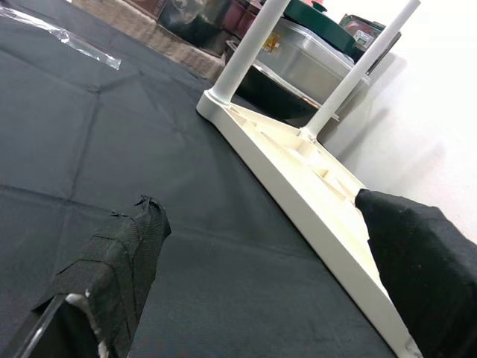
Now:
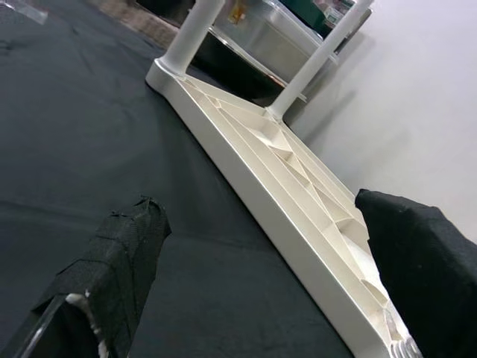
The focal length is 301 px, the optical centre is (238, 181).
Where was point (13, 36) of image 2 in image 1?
[99, 81]
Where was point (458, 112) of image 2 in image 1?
out of view
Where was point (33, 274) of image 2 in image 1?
hidden
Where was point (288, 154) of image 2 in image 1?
[325, 171]
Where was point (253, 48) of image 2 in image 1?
[287, 74]
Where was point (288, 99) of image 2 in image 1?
[322, 119]
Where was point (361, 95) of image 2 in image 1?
[394, 112]
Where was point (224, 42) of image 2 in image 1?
[259, 69]
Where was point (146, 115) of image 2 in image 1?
[200, 140]
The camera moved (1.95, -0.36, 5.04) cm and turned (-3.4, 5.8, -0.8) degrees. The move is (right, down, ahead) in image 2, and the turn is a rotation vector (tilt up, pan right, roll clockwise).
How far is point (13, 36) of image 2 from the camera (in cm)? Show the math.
Match in image 1: (99, 81)
Lens distortion: small
Without the rotation = (99, 81) rotated by (3.4, -5.8, 0.8) degrees = (58, 52)
Shift in x = 58 − 13 = 45 px
Pixels from centre = 58 − 238 = -180 px
Depth = (focal length × move right − pixels from centre × move ahead) / shift = (301 × 1.95 − (-180) × 5.04) / 45 = (586.95 − (-907.2)) / 45 = 1494.15 / 45 = 33.2 cm
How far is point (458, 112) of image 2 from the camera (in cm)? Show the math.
Match in image 1: out of view, so can't triangulate
Depth ≈ 64.5 cm
